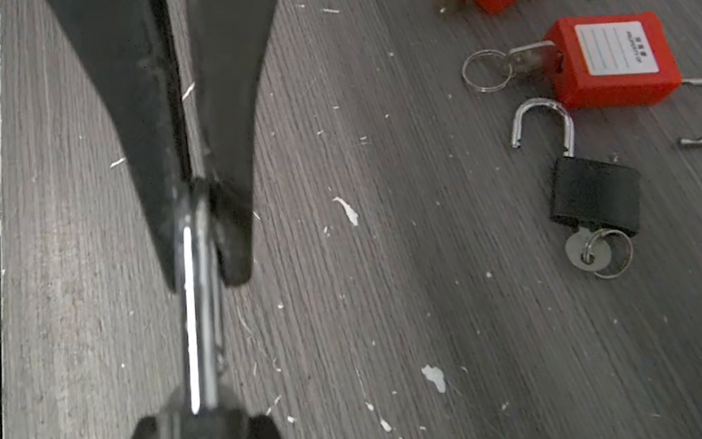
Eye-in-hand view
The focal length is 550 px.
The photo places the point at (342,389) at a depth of 254 millimetres.
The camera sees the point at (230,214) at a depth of 93 millimetres.
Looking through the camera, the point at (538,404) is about 263 millimetres away.
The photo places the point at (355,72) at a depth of 301 millimetres.
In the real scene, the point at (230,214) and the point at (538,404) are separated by 205 millimetres, point to point.
